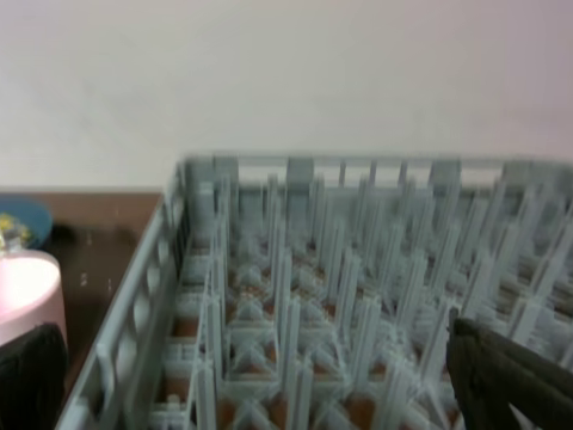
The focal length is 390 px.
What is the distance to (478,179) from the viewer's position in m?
0.56

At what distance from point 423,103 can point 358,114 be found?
0.316 feet

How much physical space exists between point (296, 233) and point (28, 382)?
415 millimetres

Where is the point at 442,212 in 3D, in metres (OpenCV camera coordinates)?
(0.201, -0.004, 0.525)

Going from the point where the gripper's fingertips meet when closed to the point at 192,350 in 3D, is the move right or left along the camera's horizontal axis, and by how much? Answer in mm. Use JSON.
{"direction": "left", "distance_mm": 67}

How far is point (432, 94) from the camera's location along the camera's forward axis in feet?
1.95

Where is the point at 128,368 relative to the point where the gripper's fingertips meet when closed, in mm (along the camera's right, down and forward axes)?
(-85, 58, 130)

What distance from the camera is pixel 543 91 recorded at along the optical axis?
61.0cm

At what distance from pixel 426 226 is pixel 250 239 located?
20.9cm

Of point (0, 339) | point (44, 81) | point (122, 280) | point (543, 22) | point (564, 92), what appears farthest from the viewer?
point (564, 92)

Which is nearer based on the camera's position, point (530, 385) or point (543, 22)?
point (530, 385)

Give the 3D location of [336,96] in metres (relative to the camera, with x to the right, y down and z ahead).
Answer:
(0.071, -0.175, 0.577)

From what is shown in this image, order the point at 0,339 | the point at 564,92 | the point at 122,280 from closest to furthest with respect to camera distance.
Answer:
the point at 0,339 < the point at 122,280 < the point at 564,92

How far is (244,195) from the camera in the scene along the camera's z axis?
1.651ft

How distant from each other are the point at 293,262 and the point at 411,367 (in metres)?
0.17

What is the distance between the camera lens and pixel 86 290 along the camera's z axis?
1.240ft

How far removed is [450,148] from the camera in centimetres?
63.4

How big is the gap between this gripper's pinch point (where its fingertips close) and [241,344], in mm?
233

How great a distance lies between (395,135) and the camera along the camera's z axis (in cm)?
61.4

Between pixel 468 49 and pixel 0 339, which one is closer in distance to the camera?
pixel 0 339

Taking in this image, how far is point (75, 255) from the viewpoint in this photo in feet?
1.42

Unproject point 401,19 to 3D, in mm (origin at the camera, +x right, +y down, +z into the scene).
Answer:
(156, -267, 543)

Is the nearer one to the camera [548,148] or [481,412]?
[481,412]

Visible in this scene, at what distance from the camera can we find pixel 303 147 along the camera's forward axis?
606mm

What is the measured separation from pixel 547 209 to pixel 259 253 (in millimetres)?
373

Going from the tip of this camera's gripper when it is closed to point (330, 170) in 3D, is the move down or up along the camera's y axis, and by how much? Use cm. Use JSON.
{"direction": "up", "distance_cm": 9.1}

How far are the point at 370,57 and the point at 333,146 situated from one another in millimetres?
135
